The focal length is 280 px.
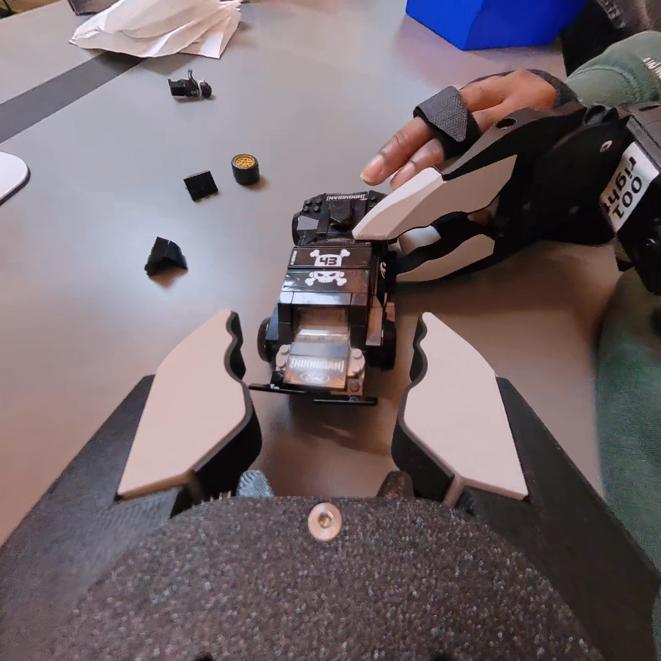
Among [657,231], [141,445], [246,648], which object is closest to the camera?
[246,648]

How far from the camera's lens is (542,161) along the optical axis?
14.8 centimetres

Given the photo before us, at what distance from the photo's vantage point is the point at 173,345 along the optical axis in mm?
178

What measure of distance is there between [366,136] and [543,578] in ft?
1.246

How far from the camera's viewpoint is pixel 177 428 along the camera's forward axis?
0.069 meters

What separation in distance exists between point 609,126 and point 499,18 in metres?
0.580

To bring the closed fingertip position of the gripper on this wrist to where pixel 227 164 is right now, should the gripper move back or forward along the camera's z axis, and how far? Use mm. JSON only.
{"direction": "forward", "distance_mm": 124}

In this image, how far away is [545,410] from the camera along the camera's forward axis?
186 mm

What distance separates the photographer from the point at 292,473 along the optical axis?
6.00 inches

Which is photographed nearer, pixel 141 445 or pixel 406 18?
pixel 141 445

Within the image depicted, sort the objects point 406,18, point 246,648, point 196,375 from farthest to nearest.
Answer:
1. point 406,18
2. point 196,375
3. point 246,648

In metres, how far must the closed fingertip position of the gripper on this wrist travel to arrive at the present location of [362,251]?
0.044

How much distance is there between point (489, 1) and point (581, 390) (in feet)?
2.109

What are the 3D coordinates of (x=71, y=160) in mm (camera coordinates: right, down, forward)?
(-228, -150, 244)

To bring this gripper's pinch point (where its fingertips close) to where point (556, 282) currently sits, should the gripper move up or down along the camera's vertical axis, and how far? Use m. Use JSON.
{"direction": "up", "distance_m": 0.033}

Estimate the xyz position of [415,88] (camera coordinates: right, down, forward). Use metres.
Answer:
(0.119, -0.340, 0.390)

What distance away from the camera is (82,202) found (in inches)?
8.82

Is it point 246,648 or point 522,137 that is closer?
point 246,648

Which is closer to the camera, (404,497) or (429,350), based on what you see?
(404,497)

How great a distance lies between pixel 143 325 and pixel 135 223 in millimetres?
96

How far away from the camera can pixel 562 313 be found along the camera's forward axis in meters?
0.228

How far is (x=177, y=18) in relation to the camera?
340mm

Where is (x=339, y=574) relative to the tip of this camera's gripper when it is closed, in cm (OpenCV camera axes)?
(0.3, 4.7, -10.1)

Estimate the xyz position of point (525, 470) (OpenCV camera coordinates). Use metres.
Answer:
(0.044, 0.031, 0.062)

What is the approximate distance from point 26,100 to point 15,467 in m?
0.358

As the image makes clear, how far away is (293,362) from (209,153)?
9.98 inches

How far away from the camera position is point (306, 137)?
11.95 inches
